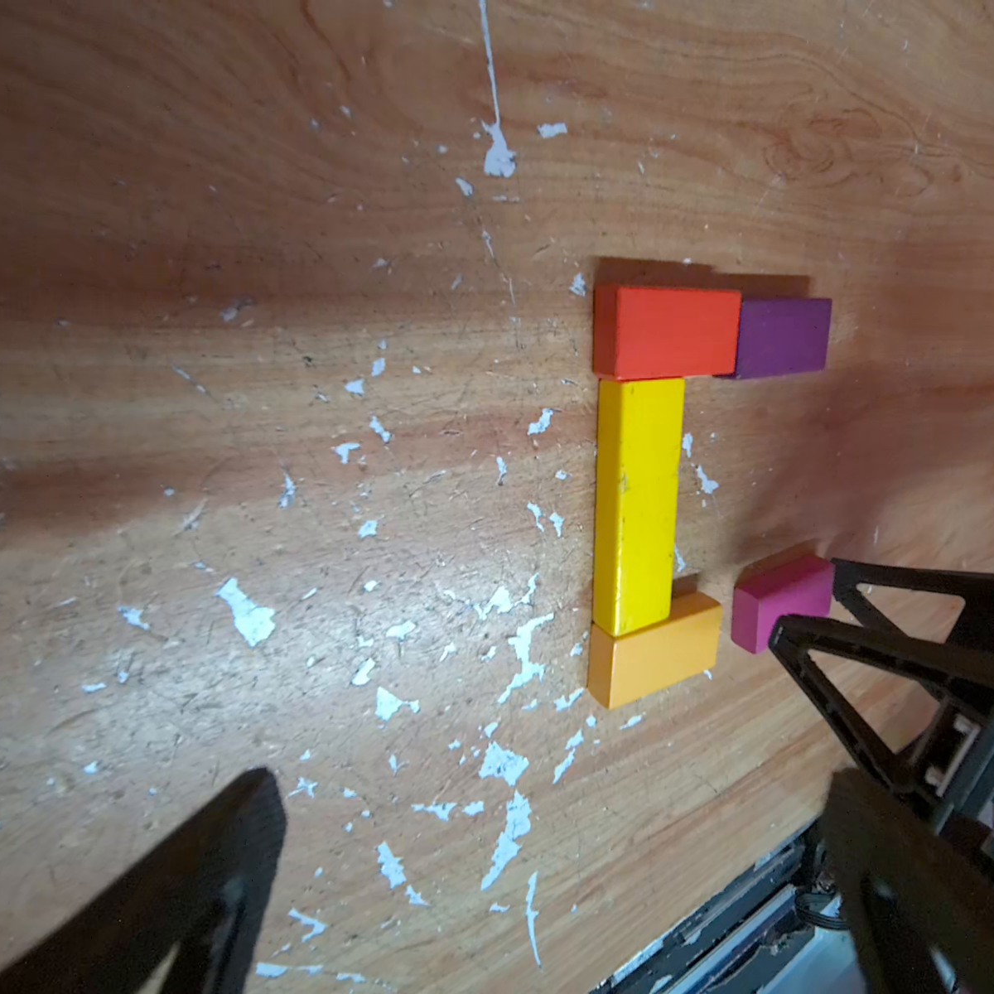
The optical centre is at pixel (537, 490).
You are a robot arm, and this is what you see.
Tell me the coordinates of the yellow bar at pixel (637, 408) in the camera's frame of reference, where the axes are x right, y down, z forward, in centimeters.

(3.1, -2.4, 19.4)

